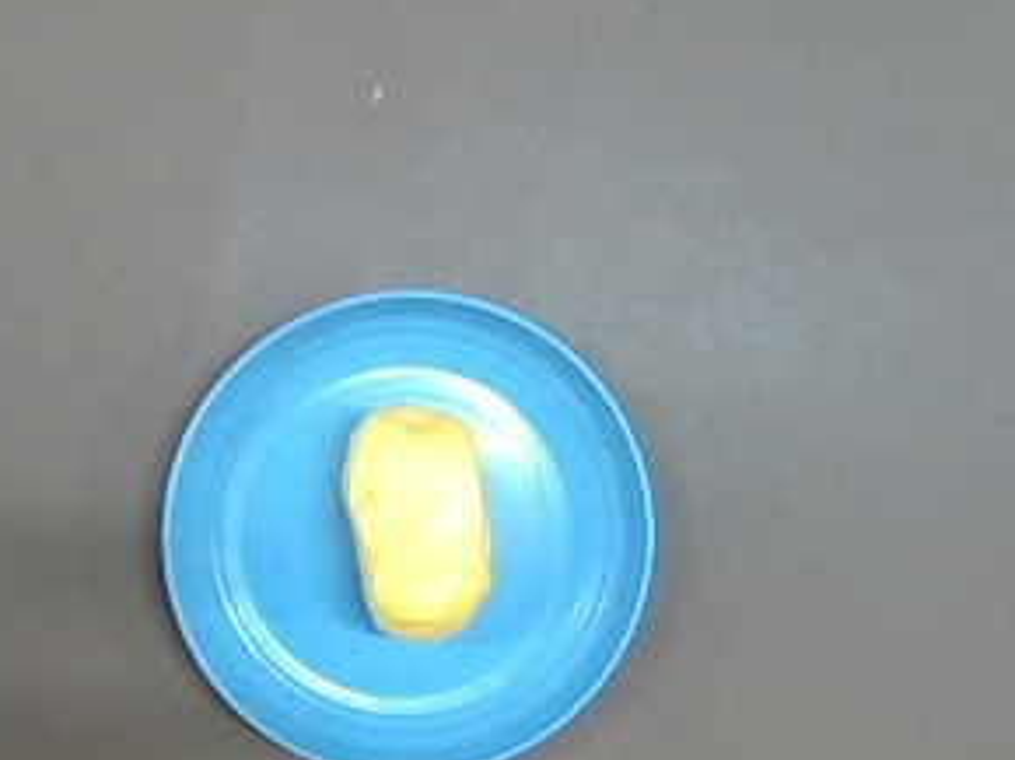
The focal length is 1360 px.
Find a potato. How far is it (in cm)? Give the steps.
Pixel: (418, 520)
Edge pixels: (402, 408), (435, 640)
Apparent span = sqrt((435 - 402)**2 + (640 - 408)**2) = 234 px
True span ~ 9.1 cm
Distance = focal length * true span / apparent span = 1360 * 9.1 / 234 = 52.9 cm
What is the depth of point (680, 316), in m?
0.561
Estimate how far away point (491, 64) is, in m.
0.546
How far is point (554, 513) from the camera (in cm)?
56.4
